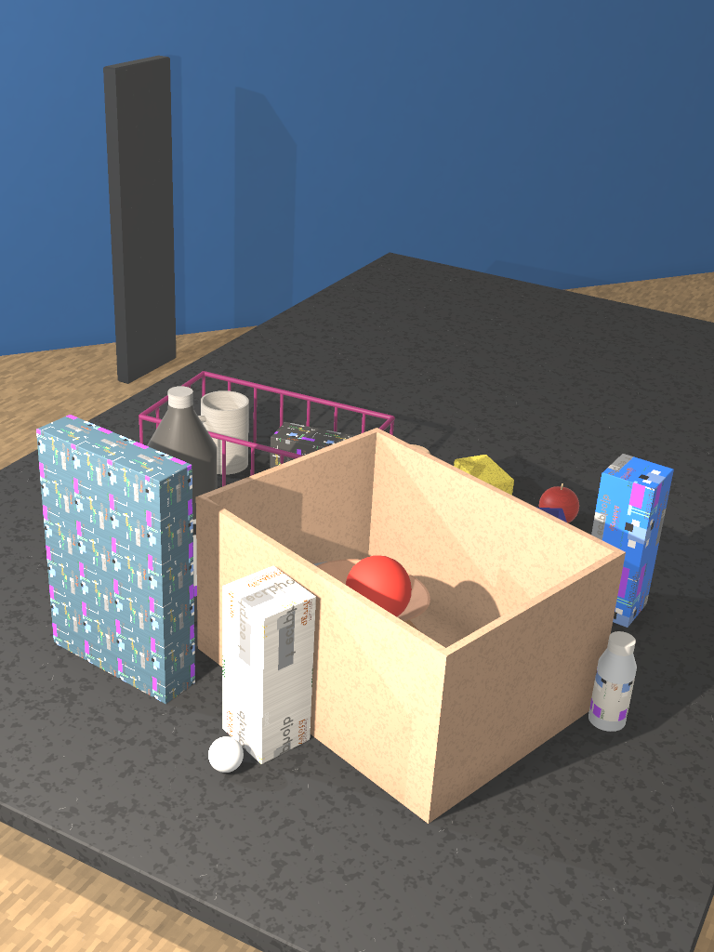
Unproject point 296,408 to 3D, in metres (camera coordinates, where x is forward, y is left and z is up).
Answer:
(2.155, 0.109, 0.121)

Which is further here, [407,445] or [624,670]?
[407,445]

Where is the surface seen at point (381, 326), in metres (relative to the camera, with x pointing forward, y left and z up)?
(2.528, -0.052, 0.313)

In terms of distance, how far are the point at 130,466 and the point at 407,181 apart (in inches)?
127.59

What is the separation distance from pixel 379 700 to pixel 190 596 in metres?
0.27

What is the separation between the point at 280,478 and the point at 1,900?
3.310 feet

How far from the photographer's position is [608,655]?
1.39 metres

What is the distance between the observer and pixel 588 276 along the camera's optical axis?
192.62 inches

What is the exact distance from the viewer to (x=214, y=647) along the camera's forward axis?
4.889ft

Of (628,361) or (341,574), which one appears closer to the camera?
(341,574)

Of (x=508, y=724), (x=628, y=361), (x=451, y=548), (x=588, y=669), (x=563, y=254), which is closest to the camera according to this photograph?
(x=508, y=724)

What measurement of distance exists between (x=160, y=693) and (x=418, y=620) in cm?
36.5

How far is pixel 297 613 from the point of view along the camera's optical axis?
4.190 ft

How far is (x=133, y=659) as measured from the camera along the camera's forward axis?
1.43 m

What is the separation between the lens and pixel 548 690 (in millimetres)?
1354

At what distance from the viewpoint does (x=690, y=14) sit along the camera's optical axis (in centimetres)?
452.8

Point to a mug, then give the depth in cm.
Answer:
(228, 422), 188.2 cm

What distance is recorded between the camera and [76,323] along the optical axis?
13.289ft

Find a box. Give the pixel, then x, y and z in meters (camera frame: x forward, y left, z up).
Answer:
(119, 554), at (1.367, 0.270, -0.089)
